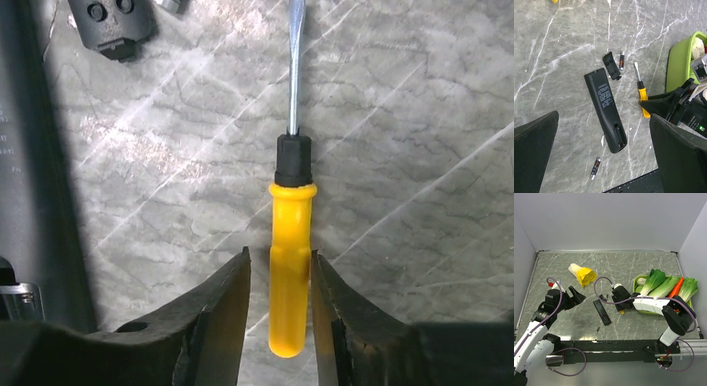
The screwdriver at x=290, y=274 lies roughly 0.7 centimetres from the fingertips.
